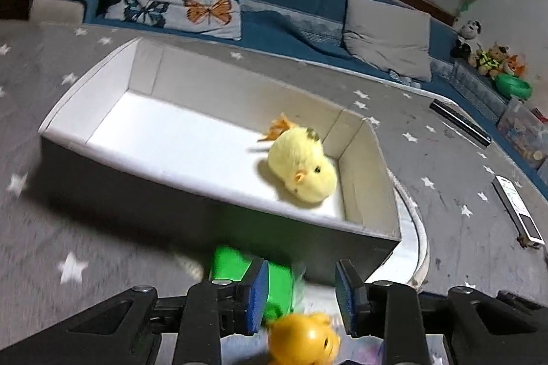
**Question:** Held at the same distance in front of a wrist camera, which would block less of the view, the yellow rubber duck toy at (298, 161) or the white open-topped box at (151, 143)?
**Answer:** The yellow rubber duck toy.

**Question:** If you covered the right half of this photo with your hand, would most of the white open-topped box at (151, 143) still be visible?
**Answer:** Yes.

**Question:** Which would be more likely to stick out past the edges of a small coaster if placed on it, the white open-topped box at (151, 143) or the yellow rubber duck toy?
**Answer:** The white open-topped box.

